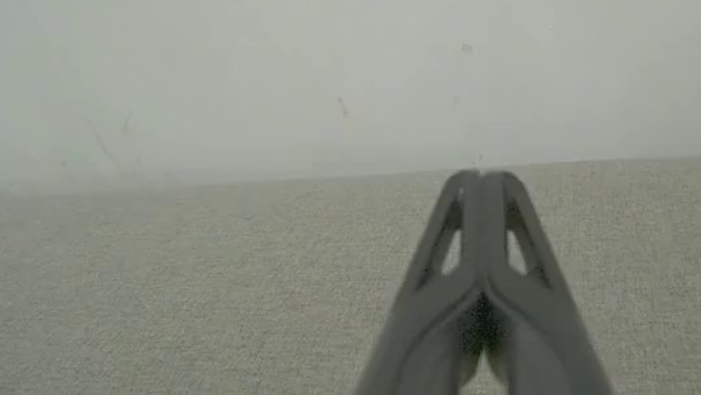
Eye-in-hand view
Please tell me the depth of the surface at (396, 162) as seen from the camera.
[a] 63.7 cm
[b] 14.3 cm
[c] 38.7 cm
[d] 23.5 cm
a
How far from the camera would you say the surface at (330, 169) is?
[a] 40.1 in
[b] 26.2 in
b
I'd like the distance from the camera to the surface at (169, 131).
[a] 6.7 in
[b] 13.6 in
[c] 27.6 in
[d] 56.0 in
c
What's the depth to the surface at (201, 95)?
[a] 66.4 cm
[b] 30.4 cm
a
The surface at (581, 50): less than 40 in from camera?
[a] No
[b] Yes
b
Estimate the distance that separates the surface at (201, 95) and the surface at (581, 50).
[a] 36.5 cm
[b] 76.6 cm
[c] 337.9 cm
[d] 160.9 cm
a
